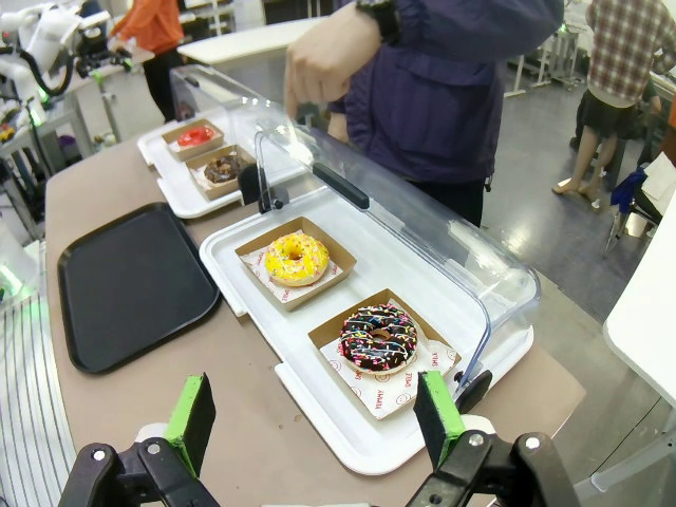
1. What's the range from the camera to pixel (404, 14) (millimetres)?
337 millimetres
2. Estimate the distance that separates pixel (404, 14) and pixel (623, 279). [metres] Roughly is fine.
1.95 metres
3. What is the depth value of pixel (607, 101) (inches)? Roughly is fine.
61 inches
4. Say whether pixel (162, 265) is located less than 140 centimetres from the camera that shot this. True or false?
true
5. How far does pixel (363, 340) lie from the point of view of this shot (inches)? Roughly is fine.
17 inches
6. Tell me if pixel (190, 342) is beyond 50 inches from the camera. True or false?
false
